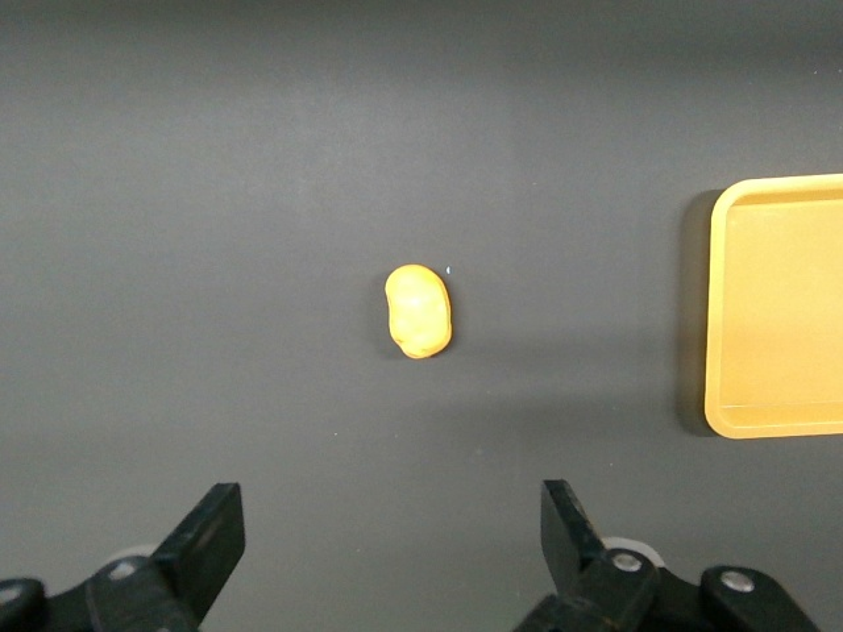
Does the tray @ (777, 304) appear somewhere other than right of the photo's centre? no
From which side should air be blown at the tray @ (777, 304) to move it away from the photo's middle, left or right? left
